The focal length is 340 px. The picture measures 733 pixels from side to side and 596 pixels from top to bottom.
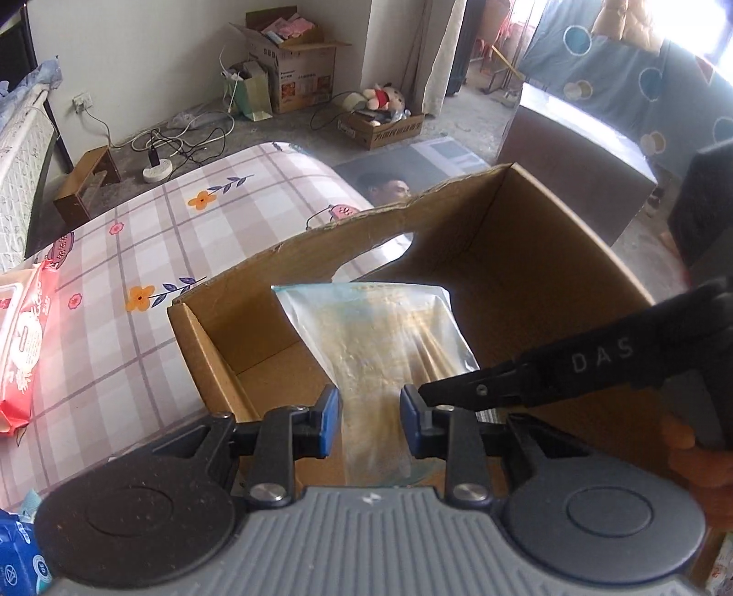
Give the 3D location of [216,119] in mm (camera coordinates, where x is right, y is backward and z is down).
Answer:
(-704, -1264, -885)

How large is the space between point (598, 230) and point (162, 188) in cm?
129.8

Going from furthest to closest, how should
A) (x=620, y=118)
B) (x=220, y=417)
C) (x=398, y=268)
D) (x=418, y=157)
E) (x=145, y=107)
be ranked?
(x=620, y=118), (x=145, y=107), (x=418, y=157), (x=398, y=268), (x=220, y=417)

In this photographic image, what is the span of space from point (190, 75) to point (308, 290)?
1.724m

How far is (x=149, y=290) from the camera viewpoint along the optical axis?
0.921 feet

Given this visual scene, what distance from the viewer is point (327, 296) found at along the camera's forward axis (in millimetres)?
151

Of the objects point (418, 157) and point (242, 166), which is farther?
point (418, 157)

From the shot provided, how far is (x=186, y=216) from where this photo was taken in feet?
1.101

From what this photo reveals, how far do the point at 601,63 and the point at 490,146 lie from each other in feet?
3.338

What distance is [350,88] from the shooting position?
1282 mm

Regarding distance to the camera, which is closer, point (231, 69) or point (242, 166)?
point (242, 166)

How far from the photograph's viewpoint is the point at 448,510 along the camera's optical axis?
0.055m

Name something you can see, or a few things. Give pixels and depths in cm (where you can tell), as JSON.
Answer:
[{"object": "blue pack", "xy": [19, 560]}, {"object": "red-and-white tissue pack", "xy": [23, 349]}, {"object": "soft clear-and-blue plastic pack", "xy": [380, 330]}, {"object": "plaid flowered bed sheet", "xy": [138, 239], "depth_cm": 31.2}, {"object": "open brown cardboard box", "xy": [527, 257], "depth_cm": 29.1}]

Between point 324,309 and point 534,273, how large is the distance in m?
0.227

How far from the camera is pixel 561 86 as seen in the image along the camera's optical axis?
1.519 m

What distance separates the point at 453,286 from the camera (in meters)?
0.316

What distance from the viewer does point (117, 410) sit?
21.8cm

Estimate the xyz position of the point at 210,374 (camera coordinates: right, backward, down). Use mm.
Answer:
(-68, -134, 26)
